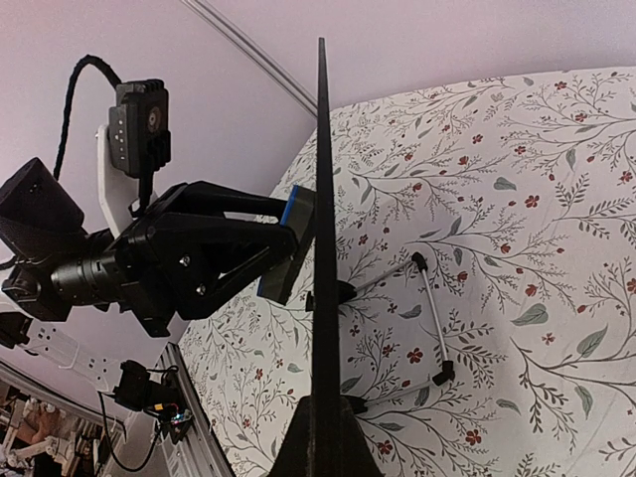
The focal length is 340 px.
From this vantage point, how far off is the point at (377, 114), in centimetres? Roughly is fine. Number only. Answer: 65
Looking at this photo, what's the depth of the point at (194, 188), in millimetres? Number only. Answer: 214
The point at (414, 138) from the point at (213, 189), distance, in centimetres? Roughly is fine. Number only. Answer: 39
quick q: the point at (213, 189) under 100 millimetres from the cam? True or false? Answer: False
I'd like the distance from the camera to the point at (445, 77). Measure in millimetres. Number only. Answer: 535
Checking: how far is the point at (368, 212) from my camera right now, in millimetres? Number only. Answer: 496
